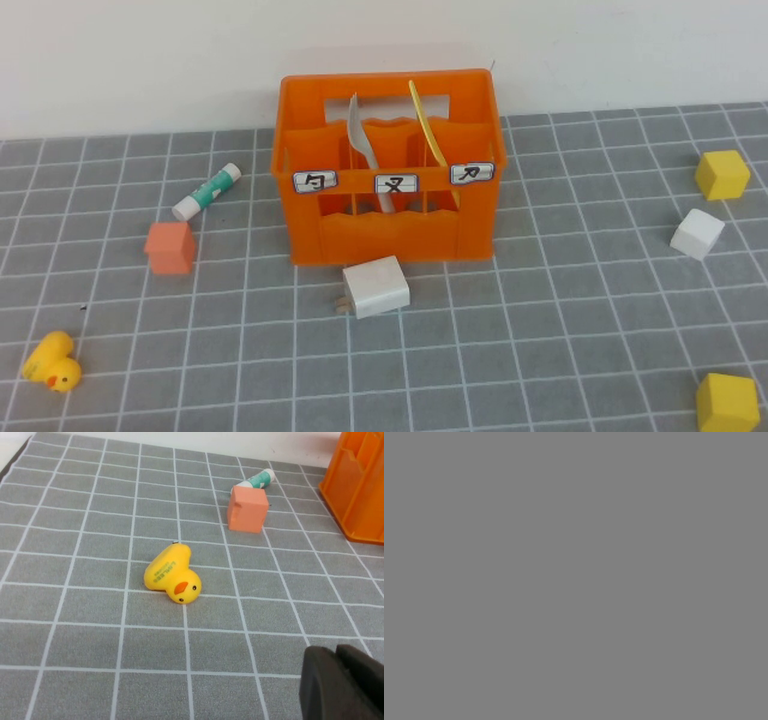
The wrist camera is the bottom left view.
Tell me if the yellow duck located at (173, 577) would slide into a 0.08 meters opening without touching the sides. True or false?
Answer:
True.
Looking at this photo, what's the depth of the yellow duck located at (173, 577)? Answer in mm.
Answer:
Approximately 296 millimeters.
